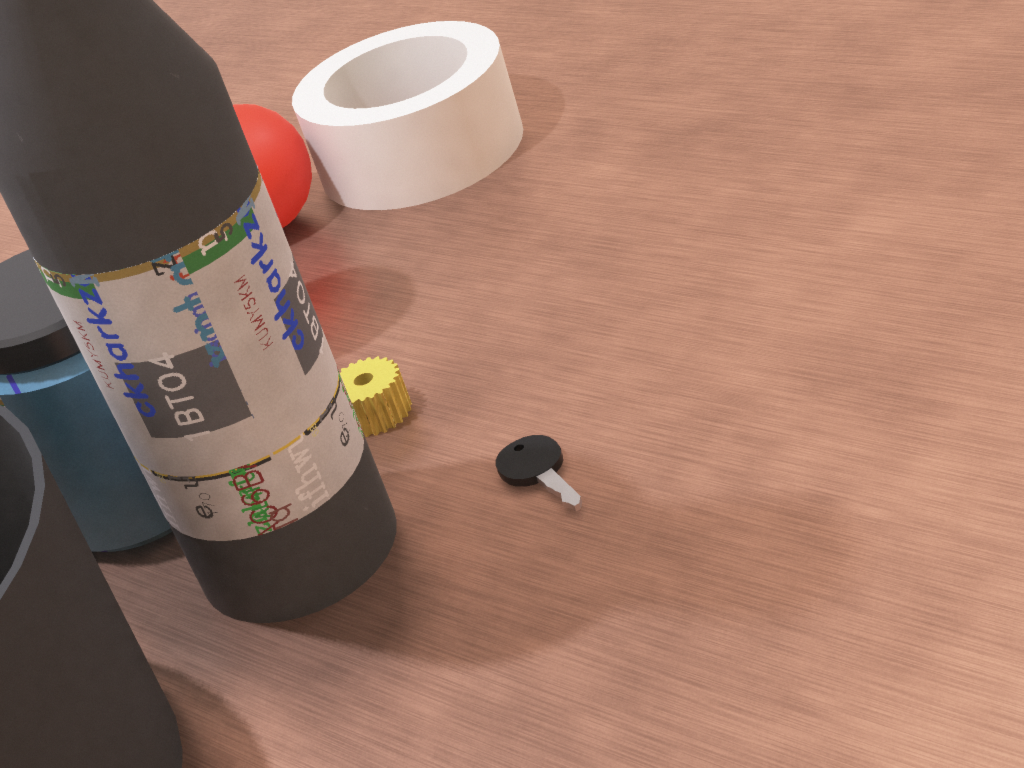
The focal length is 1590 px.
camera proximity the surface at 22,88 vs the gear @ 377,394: surface at 22,88
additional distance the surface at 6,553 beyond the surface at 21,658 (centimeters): 13.4
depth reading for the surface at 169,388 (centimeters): 50.4
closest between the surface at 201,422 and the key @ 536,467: surface at 201,422
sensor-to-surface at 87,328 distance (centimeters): 49.8
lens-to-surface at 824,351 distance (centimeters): 60.7
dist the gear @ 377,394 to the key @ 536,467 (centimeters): 7.9
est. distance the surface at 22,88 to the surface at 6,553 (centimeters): 18.3
